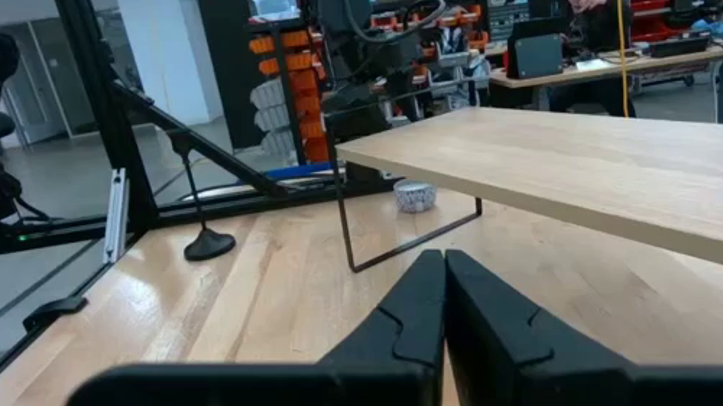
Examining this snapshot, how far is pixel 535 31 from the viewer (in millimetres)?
2164

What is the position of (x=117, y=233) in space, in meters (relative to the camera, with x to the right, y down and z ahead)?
(-0.355, 0.044, 0.708)

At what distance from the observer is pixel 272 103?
9.415 feet

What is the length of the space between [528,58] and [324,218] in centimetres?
186.0

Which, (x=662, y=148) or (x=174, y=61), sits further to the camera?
(x=174, y=61)

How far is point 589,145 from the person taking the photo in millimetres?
341

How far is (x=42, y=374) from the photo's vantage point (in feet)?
1.477

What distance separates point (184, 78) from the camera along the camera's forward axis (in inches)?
177.95

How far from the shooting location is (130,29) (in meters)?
4.388

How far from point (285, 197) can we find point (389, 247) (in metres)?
0.264

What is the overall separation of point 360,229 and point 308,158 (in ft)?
7.885

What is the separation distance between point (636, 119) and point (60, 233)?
2.763ft

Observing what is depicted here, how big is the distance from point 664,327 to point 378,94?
16.68 inches

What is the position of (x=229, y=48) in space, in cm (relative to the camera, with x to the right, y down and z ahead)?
(-105.7, -124.2, 378.5)

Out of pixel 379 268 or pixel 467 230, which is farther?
pixel 467 230

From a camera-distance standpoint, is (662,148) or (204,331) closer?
(662,148)

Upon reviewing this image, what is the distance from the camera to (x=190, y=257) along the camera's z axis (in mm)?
640

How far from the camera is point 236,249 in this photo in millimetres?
651

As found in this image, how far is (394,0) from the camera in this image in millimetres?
2130

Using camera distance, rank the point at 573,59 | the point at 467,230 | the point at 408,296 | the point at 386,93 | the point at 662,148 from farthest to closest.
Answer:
the point at 573,59 > the point at 386,93 > the point at 467,230 > the point at 662,148 > the point at 408,296

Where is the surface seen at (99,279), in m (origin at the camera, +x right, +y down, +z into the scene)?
(-0.340, 0.099, 0.633)

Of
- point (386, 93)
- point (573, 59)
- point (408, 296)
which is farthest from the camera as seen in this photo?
point (573, 59)

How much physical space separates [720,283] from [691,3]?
3.878 m
